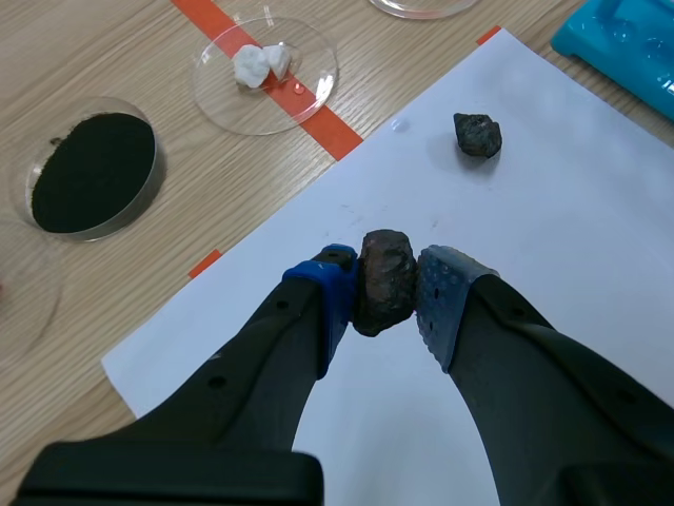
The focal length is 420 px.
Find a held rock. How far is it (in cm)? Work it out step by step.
Pixel: (380, 277)
Opposite edges: (382, 330), (392, 229)
Size in the image = sqrt((392 - 382)^2 + (330 - 229)^2) = 101 px
Actual size: about 3.1 cm
Depth = focal length * actual size / size in the image = 420 * 3.1 / 101 = 12.9 cm
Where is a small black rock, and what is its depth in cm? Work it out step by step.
Pixel: (477, 136)
Opposite edges: (456, 136), (501, 136)
Size in the image = 501 - 456 = 45 px
Actual size: about 2.5 cm
Depth = focal length * actual size / size in the image = 420 * 2.5 / 45 = 23.3 cm
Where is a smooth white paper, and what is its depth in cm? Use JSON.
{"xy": [558, 253], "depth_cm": 20.7}
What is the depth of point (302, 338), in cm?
9.6
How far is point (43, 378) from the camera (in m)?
0.208
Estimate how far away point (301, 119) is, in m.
0.243
